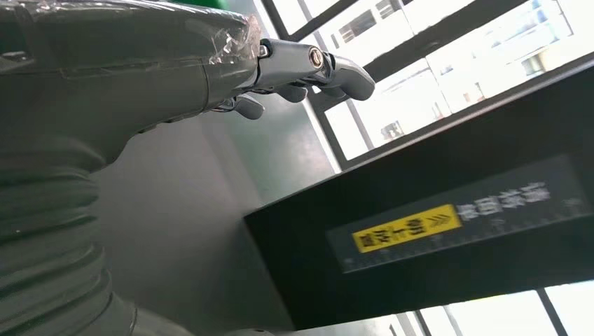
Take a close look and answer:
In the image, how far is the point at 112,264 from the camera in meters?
0.225

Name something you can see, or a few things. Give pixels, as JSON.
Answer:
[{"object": "black scanner column", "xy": [434, 253]}]
